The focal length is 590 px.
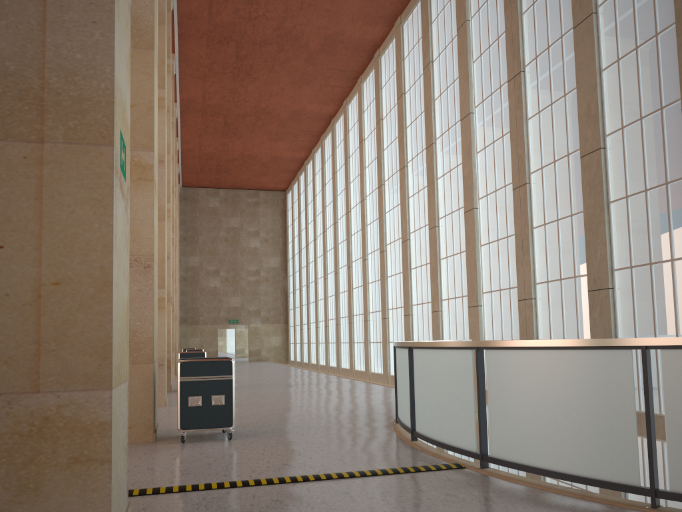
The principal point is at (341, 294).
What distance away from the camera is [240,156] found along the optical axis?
1931 inches

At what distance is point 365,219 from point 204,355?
47.3 ft

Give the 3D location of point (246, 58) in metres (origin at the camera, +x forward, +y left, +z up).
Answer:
(32.22, 5.19, 12.91)

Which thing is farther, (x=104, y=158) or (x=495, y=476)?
(x=495, y=476)

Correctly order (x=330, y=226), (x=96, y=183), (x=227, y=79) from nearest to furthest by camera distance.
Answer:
(x=96, y=183) → (x=227, y=79) → (x=330, y=226)

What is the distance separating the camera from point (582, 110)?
604 inches

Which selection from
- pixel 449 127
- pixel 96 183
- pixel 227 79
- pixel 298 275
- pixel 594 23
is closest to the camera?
pixel 96 183

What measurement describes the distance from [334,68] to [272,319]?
1208 inches

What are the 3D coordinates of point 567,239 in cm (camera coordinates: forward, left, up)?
(1619, -621, 153)

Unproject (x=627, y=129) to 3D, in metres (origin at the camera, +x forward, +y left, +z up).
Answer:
(13.96, -6.79, 3.92)

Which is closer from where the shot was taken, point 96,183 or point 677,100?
point 96,183

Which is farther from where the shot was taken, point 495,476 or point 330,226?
point 330,226

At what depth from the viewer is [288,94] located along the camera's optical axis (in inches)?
1458

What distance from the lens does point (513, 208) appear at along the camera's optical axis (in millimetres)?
18863

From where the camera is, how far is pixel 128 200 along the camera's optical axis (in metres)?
6.28

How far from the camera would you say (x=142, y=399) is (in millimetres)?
11143

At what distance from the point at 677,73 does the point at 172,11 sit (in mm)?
22861

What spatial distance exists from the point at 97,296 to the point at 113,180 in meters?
1.00

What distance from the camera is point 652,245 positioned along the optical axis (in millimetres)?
13240

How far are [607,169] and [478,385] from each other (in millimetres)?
9086

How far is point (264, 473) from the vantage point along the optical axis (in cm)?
820

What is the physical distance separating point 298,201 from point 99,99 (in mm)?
49245

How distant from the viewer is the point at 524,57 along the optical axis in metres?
18.1
